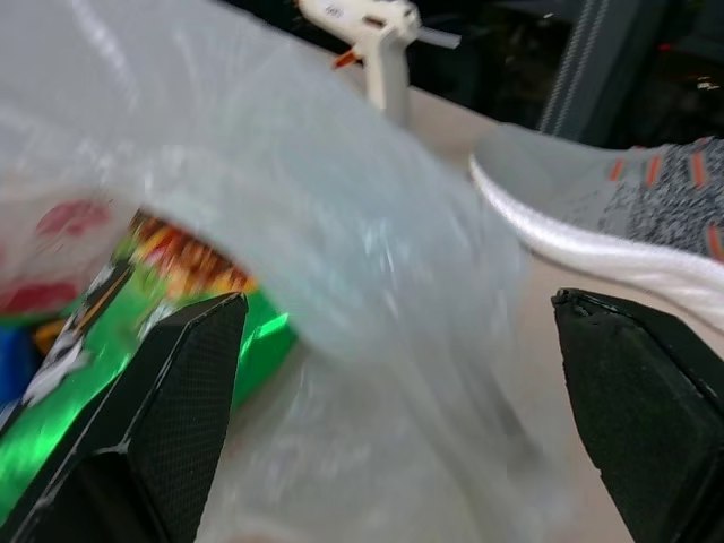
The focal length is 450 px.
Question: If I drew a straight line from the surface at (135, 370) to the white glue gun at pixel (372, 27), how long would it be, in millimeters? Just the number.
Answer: 330

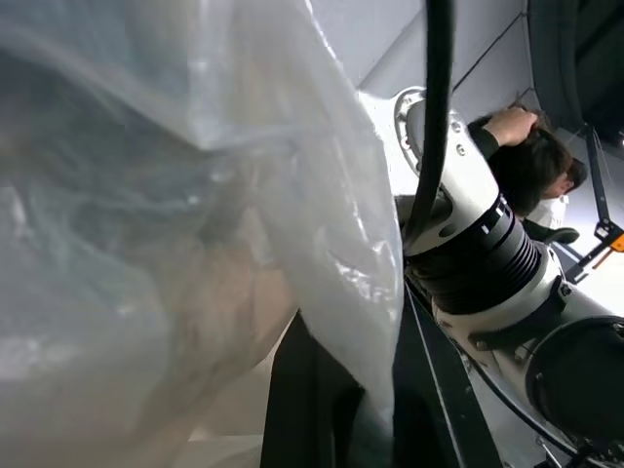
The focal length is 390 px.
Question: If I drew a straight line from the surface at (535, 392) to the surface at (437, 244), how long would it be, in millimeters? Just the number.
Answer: 87

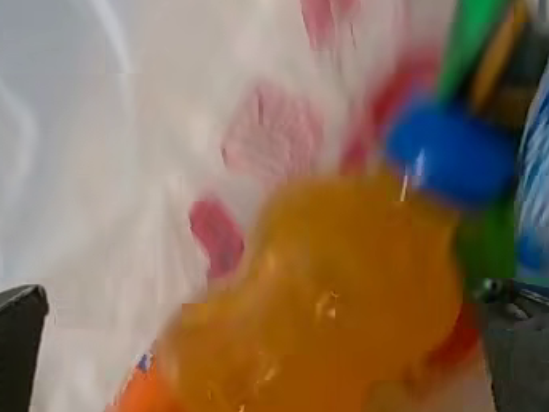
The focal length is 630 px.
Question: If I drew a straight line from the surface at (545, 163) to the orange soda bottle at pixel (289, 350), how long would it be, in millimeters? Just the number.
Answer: 53

